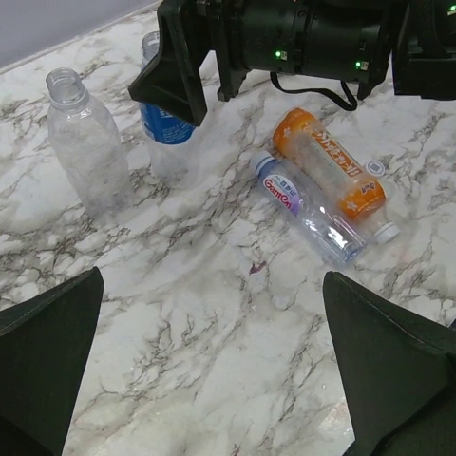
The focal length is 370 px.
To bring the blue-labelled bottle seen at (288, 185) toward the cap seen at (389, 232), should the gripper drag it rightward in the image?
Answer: yes
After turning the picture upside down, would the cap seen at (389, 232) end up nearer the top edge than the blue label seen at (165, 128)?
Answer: yes
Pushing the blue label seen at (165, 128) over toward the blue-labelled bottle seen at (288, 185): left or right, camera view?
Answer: right
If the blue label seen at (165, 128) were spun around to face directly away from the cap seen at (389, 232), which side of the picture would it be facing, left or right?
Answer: left
